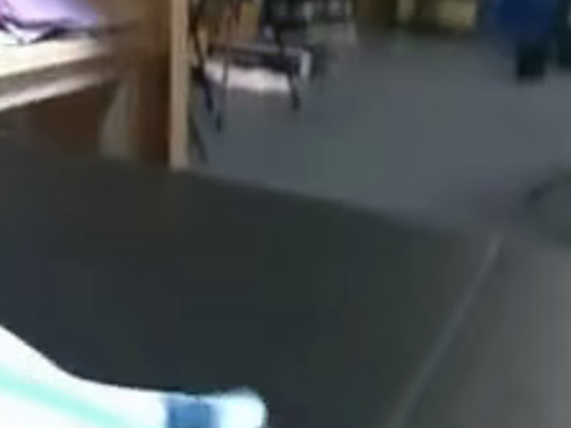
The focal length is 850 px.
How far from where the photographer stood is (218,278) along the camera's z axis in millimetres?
382

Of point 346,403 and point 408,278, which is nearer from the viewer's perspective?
point 346,403

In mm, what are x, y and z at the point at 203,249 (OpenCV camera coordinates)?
(-41, 18, 409)

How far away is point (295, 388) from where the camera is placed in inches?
11.84

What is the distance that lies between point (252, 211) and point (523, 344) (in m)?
0.173

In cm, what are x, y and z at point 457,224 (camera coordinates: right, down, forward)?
(55.7, 3.8, 289.3)

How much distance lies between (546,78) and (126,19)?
15.954ft

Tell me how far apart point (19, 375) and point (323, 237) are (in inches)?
8.59

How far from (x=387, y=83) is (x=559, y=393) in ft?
15.859

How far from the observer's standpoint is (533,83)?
5.343 metres

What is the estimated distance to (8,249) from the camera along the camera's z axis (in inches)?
15.34

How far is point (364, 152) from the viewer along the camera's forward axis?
364.0cm

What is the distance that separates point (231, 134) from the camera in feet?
12.258

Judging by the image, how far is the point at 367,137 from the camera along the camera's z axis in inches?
152.54

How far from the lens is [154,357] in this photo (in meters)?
0.310

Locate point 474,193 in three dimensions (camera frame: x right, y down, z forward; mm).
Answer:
(683, -71, 3215)

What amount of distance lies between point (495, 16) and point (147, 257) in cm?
745.3

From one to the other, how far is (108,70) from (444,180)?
2.409 meters

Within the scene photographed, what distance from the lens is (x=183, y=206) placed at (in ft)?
1.530
